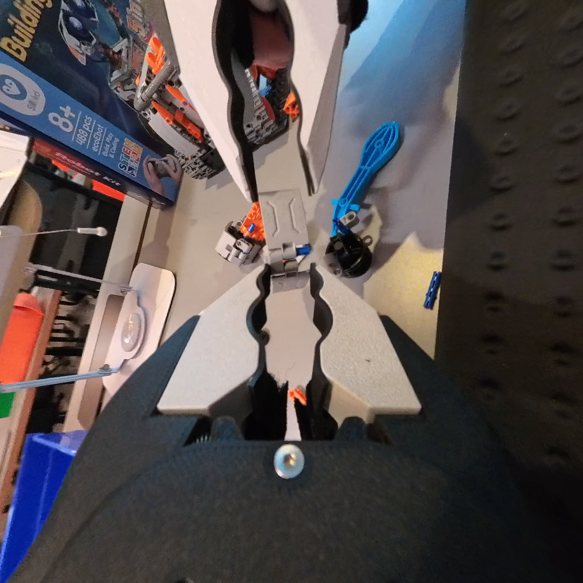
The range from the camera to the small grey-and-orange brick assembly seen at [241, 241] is 240 mm.
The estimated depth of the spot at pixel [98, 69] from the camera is 319 mm.
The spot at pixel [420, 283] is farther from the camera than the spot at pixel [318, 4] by 70 mm.
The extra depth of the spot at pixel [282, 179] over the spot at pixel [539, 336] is 156 mm.
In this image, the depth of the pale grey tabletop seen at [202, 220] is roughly 352 mm.
